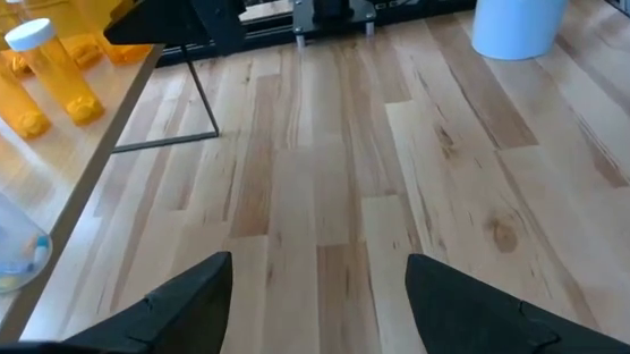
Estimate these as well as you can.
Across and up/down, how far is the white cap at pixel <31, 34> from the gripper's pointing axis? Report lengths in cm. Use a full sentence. To line the gripper up with the white cap at pixel <31, 34> in its own frame, it should move 16.1cm left and 7.7cm up.
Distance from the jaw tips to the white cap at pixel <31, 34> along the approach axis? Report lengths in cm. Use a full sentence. Along where the gripper points, the separation between its tips and the white cap at pixel <31, 34> is 13.2cm.
